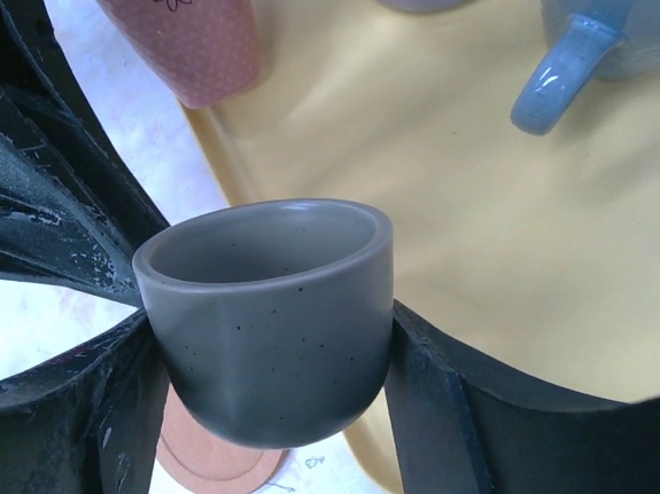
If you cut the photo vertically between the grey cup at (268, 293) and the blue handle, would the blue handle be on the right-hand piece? Yes
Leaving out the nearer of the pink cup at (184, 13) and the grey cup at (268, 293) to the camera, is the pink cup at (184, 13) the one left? Yes
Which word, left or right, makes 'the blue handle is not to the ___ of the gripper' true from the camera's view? Left
